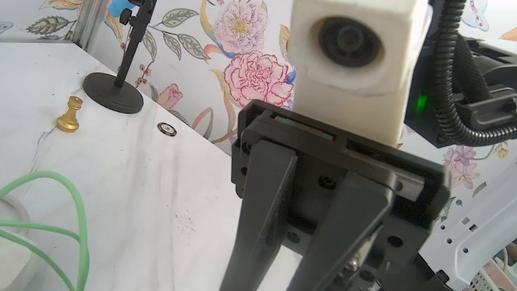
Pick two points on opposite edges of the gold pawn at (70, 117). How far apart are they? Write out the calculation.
Real size ≈ 5.0 cm
Edges: (63, 130), (81, 100)
Apparent size = sqrt((81 - 63)^2 + (130 - 100)^2) = 35 px
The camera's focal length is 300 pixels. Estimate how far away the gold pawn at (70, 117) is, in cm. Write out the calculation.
Distance = focal length * real size / apparent size = 300 * 5.0 / 35 = 42.9 cm
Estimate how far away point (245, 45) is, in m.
0.68
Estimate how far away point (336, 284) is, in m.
0.12
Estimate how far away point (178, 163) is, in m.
0.53
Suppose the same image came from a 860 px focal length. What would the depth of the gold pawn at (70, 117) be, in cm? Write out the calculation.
Distance = focal length * real size / apparent size = 860 * 5.0 / 35 = 122.9 cm
